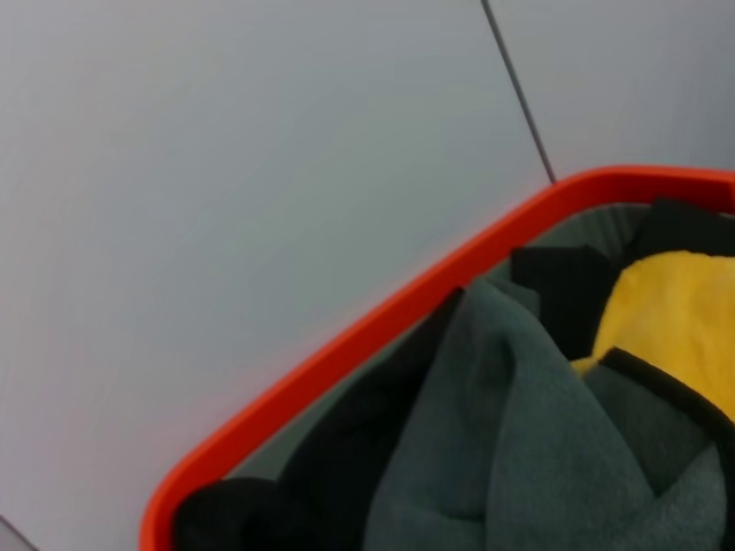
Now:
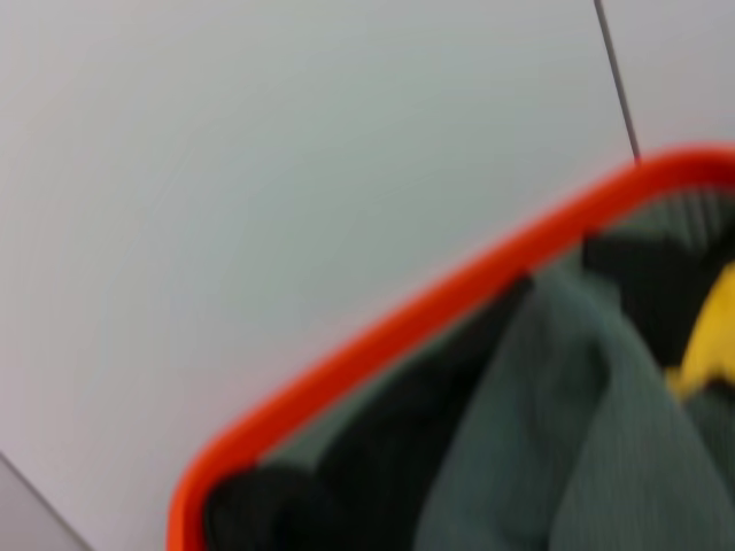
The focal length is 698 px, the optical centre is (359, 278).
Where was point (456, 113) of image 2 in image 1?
[387, 151]
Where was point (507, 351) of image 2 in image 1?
[439, 355]
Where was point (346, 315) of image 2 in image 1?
[301, 337]
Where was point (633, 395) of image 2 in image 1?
[538, 379]
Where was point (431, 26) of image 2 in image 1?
[358, 77]
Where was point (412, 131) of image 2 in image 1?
[349, 169]
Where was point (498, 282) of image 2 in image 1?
[436, 298]
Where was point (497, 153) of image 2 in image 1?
[427, 184]
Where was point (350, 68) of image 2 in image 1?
[289, 117]
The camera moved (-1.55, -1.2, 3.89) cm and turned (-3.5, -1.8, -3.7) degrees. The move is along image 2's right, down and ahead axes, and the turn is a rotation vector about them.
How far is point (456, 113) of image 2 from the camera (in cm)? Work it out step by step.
Same point in image 1: (387, 151)
Lens distortion: small
Without the rotation = (387, 151) rotated by (3.5, 1.8, 3.7) degrees = (419, 109)
Disparity in x = 419 − 456 = -37 px
Pixels from centre = 419 − 359 = 60 px
Depth = (focal length × move right − pixels from centre × move ahead) / disparity = (698 × (-1.55) − 60 × 3.89) / (-37) = (-1081.9 − 233.4) / (-37) = -1315.3 / (-37) = 35.5 cm
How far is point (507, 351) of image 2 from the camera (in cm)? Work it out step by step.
Same point in image 1: (439, 355)
Lens distortion: small
Without the rotation = (439, 355) rotated by (3.5, 1.8, 3.7) degrees = (457, 318)
Disparity in x = 457 − 507 = -50 px
Pixels from centre = 457 − 359 = 98 px
Depth = (focal length × move right − pixels from centre × move ahead) / disparity = (698 × (-1.55) − 98 × 3.89) / (-50) = (-1081.9 − 381.22) / (-50) = -1463.12 / (-50) = 29.3 cm
